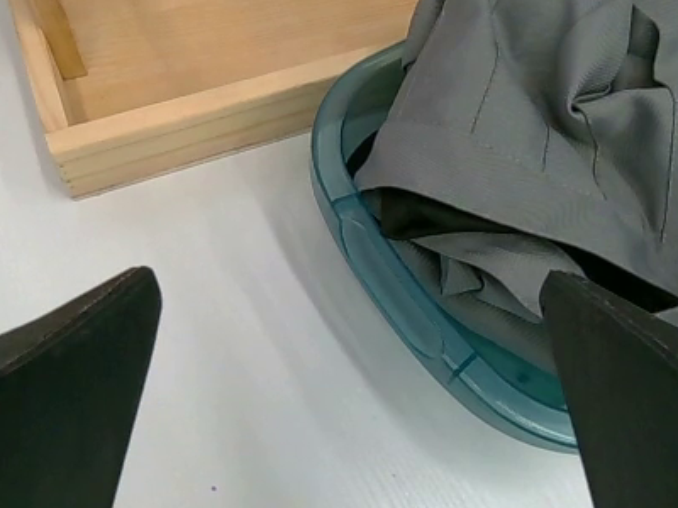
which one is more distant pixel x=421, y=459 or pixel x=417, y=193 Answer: Pixel x=421, y=459.
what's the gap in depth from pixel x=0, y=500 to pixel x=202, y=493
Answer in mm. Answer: 257 millimetres.
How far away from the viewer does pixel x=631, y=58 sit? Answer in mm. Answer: 324 millimetres.
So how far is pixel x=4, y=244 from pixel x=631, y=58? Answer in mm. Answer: 367 millimetres.
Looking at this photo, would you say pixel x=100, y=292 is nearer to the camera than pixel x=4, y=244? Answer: Yes.
